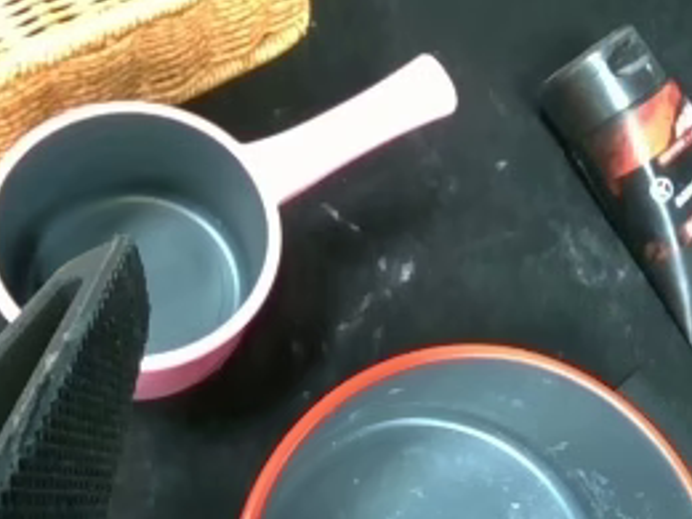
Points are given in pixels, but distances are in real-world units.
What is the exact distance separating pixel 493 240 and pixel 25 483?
27.7cm

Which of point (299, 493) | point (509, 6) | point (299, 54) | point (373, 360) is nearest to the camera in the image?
point (299, 493)

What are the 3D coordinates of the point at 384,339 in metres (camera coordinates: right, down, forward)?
(0.015, 0.030, 0.320)

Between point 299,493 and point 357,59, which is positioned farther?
point 357,59

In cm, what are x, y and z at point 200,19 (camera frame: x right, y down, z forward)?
(-4.9, -8.2, 30.0)

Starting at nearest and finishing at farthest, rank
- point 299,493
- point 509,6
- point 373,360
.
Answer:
point 299,493 → point 373,360 → point 509,6

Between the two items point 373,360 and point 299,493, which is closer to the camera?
point 299,493

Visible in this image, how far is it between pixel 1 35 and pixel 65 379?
27.0 cm

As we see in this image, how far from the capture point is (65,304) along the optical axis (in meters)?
0.109

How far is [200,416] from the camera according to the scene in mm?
295

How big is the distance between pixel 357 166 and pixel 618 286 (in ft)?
0.388

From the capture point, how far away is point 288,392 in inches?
11.99

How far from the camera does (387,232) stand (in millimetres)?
338

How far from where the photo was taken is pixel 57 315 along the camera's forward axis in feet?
0.351

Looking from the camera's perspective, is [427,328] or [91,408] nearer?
[91,408]

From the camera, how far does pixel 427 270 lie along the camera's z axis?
334mm

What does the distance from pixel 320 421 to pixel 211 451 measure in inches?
2.80

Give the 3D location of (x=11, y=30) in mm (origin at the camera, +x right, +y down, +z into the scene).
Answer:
(-125, -86, 331)

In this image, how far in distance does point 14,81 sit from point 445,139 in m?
0.171

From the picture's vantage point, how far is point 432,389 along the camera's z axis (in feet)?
0.913

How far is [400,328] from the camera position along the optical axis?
0.323 m

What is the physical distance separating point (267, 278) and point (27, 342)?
16.0cm

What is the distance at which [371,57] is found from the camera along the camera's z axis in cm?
36.9
